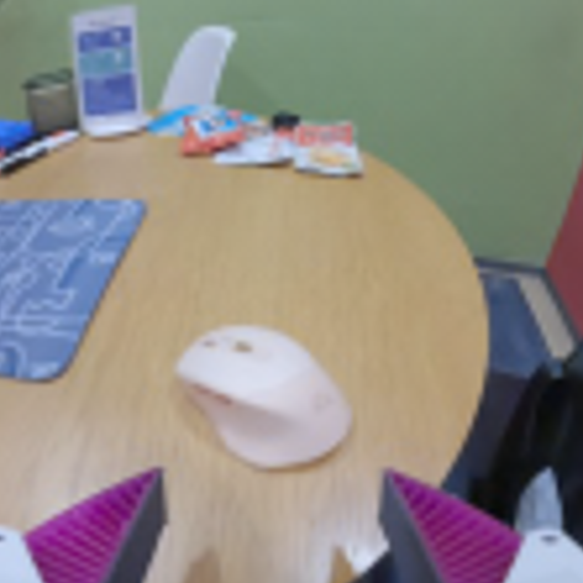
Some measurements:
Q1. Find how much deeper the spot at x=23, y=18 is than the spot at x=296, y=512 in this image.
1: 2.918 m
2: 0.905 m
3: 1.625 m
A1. 2

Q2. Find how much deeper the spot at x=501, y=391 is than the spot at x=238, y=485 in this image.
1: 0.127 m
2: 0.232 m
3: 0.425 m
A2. 3

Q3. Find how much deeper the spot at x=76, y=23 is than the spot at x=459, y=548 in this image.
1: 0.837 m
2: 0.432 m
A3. 2

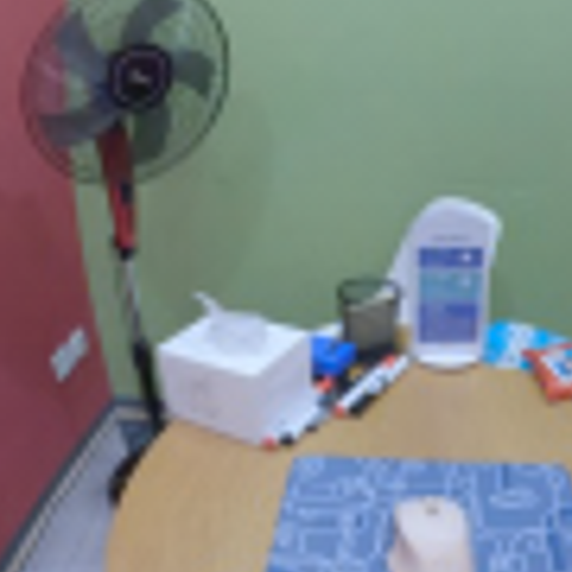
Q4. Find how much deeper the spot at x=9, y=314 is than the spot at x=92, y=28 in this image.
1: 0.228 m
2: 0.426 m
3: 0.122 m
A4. 2

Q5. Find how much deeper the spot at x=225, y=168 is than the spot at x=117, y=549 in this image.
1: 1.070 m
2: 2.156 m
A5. 1

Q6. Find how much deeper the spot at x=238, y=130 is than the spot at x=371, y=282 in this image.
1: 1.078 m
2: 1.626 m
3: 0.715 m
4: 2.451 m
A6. 3

